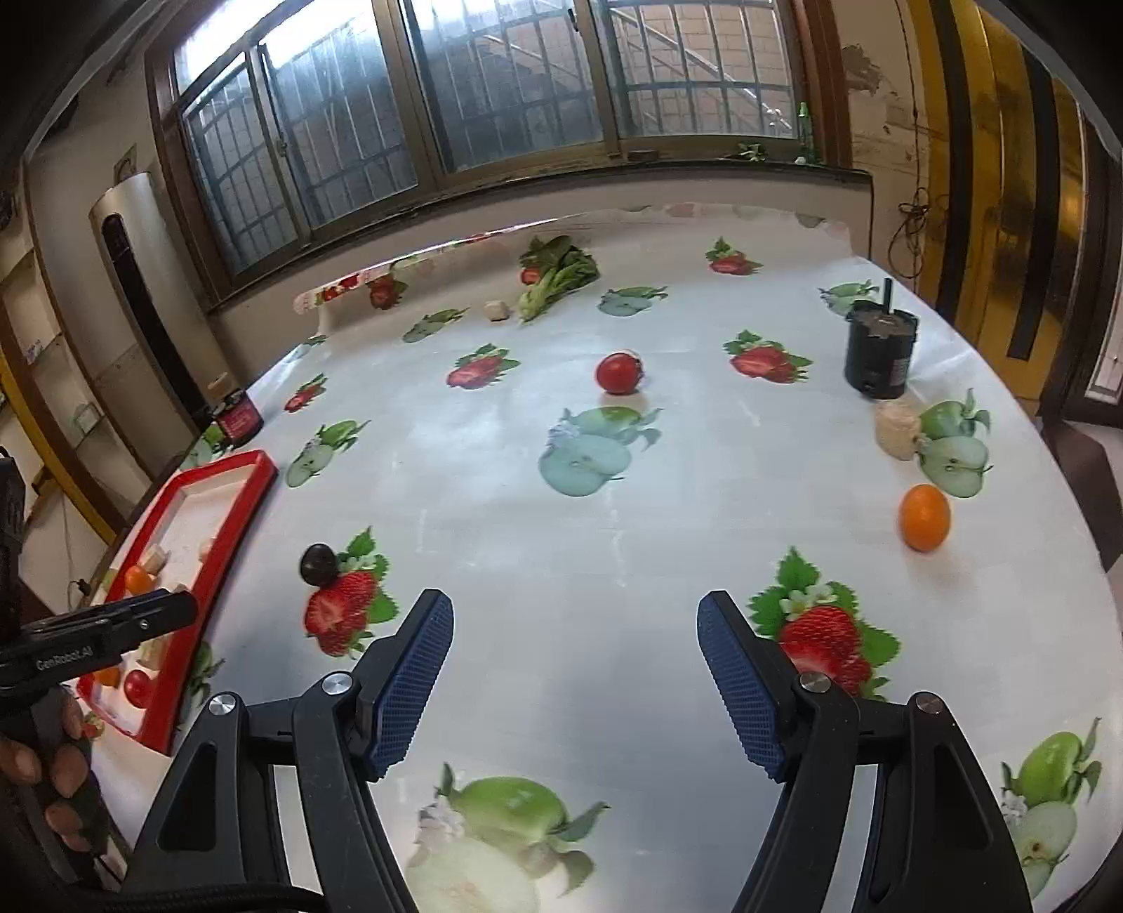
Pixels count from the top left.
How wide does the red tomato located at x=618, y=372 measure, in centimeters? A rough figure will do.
roughly 4 cm
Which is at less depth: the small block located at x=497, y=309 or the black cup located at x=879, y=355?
The black cup is closer to the camera.
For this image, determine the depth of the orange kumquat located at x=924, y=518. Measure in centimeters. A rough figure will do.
The depth is 17 cm.
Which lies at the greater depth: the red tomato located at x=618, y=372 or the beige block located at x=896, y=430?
The red tomato sits farther back.
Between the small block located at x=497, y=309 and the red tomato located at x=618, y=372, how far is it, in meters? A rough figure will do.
Around 0.24 m, point to point.
